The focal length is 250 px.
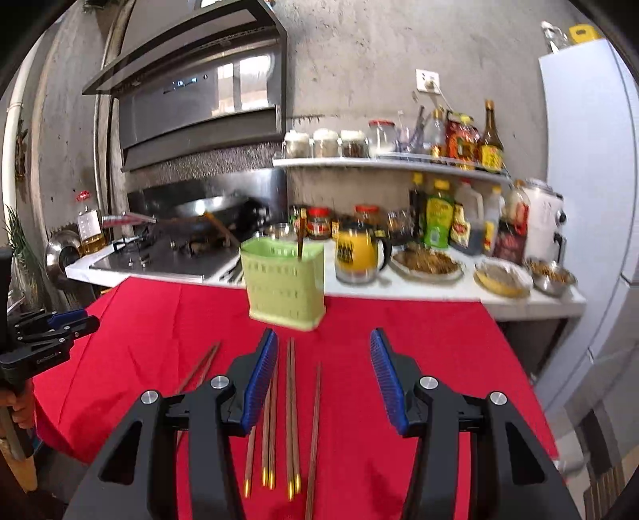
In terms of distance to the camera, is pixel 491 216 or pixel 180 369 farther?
pixel 491 216

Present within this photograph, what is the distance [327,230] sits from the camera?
85.7cm

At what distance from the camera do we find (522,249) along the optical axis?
1.909ft

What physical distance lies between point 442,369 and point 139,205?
1.42m

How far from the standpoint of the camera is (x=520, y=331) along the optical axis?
0.68m

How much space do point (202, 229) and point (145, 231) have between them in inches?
21.08

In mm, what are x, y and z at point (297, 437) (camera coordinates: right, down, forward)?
(-29, 187, 234)

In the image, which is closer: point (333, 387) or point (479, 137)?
point (333, 387)

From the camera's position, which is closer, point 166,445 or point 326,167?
point 166,445

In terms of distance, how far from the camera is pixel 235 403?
2.66 inches

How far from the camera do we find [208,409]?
0.196 ft

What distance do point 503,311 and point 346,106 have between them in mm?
801

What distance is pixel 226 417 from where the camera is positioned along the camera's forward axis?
0.06m

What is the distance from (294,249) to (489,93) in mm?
931

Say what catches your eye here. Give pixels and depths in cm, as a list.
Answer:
- white counter [419,294]: 53.1 cm
- yellow mug [357,251]: 53.1 cm

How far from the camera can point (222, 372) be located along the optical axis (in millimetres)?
326

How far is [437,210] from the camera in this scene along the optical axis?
75.8cm

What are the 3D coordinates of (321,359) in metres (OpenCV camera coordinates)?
(-0.001, 0.130, 0.359)
